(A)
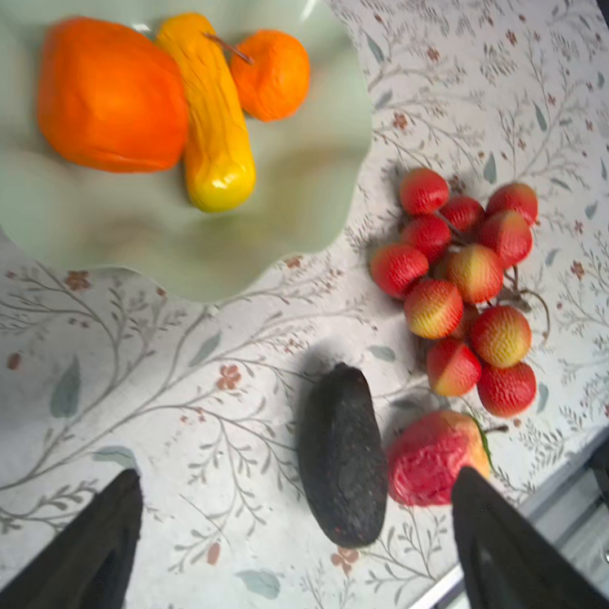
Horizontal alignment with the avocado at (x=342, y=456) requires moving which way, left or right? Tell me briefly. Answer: Right, judging by the image.
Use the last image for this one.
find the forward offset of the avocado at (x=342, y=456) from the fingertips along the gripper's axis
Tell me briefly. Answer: 3.3 in in the pointing direction.
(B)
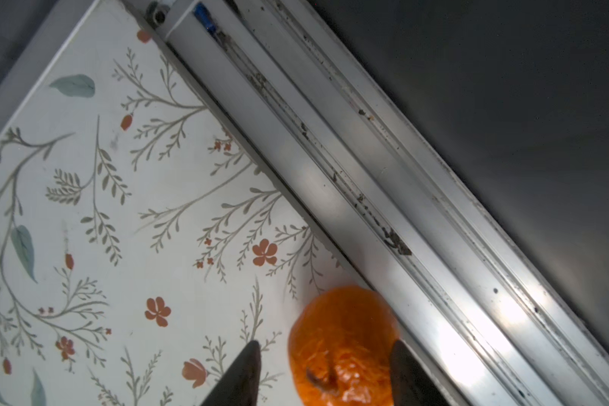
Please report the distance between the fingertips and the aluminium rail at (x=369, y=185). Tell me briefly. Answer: Roughly 3.5 in.
